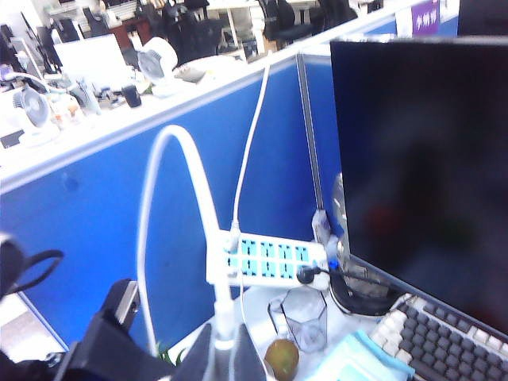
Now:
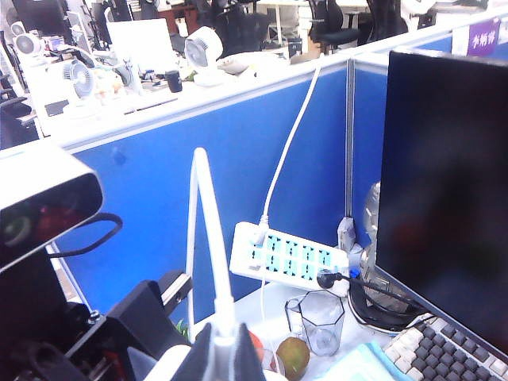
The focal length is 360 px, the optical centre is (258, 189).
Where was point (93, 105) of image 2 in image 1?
[50, 131]
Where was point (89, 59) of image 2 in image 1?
[40, 85]
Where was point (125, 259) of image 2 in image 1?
[95, 286]
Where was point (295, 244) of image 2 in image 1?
[270, 245]
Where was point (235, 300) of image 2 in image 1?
hidden
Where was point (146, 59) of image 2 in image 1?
[100, 77]
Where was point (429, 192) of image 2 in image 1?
[389, 175]
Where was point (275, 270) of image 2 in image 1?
[253, 274]
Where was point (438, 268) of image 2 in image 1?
[409, 249]
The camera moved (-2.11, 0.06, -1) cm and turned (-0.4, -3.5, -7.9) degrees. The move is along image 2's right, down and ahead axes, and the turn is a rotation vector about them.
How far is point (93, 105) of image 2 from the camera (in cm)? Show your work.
Match in image 1: (50, 131)
Lens distortion: small
With the camera's turn undone = (50, 131) rotated by (0.4, 3.5, 7.9) degrees = (88, 105)
Disparity in x = 88 - 93 = -5 px, too small to triangulate
Depth ≈ 200.0 cm
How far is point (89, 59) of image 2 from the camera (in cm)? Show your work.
Match in image 1: (40, 85)
Lens distortion: small
With the camera's turn undone = (40, 85) rotated by (0.4, 3.5, 7.9) degrees = (84, 59)
Disparity in x = 84 - 89 = -5 px, too small to triangulate
Depth ≈ 234.5 cm
